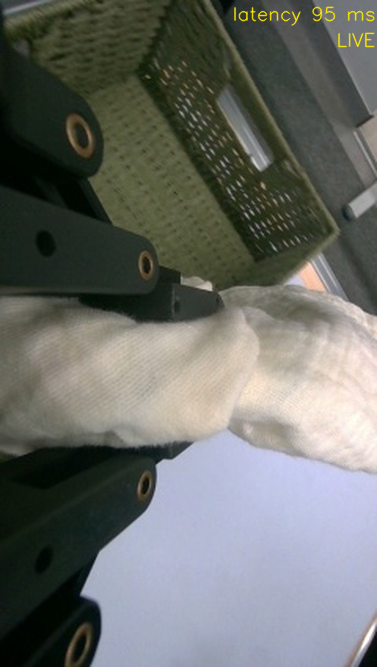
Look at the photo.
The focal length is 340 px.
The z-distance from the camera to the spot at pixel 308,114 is 132 centimeters.
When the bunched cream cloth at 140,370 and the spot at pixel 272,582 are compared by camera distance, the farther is the spot at pixel 272,582.
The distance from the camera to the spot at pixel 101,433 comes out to 8 centimeters.
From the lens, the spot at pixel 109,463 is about 7 centimeters away.
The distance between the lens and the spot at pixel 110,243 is 6 centimeters.
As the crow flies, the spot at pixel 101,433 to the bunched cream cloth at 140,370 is 2 centimeters.
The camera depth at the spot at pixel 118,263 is 7 centimeters.
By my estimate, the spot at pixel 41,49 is 25 centimeters from the camera.
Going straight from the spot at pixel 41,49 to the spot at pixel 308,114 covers 138 centimeters.
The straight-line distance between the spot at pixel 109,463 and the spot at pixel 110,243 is 5 centimeters.
